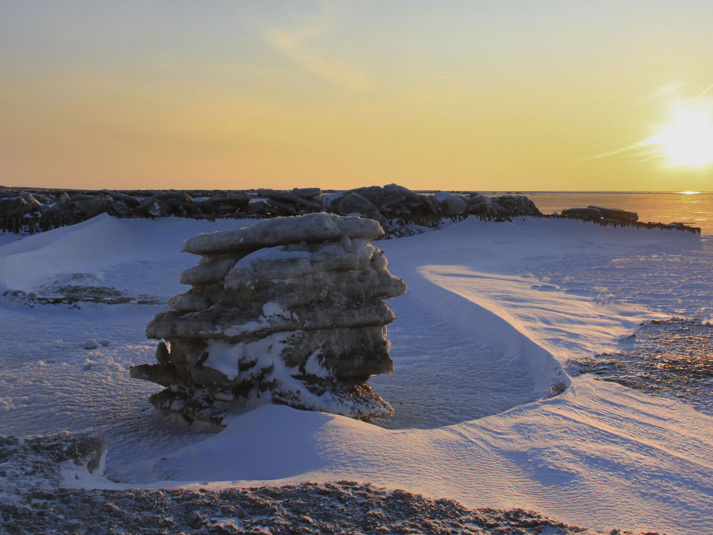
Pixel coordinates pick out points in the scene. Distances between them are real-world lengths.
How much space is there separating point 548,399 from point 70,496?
3.63m

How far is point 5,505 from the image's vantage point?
2.36 meters

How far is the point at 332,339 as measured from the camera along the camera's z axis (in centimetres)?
481

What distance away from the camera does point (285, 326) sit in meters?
4.53

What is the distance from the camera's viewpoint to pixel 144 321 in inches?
318

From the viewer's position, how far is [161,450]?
408 centimetres

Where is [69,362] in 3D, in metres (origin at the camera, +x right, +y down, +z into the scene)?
(-3.10, 1.03, 5.97)

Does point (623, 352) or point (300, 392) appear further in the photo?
point (623, 352)

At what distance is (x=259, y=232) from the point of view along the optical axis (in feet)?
15.7

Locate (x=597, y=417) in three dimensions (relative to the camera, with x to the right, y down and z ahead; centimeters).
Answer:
(175, 110, 425)

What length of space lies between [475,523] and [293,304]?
98.9 inches

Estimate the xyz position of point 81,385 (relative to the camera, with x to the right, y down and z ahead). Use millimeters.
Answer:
(-2653, 1132, 5318)

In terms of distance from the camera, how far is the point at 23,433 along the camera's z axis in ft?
13.6

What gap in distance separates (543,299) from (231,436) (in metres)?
7.02

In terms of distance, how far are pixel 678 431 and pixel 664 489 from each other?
1115 mm

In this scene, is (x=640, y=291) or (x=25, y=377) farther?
(x=640, y=291)

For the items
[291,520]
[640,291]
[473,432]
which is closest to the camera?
[291,520]

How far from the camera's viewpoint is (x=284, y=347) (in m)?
4.58

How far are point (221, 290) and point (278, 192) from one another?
15958 millimetres

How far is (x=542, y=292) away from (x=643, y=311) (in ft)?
6.38

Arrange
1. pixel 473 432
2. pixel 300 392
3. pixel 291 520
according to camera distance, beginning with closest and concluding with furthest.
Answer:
pixel 291 520 < pixel 473 432 < pixel 300 392

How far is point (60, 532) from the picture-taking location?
7.23 feet

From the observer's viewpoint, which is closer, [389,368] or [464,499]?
[464,499]
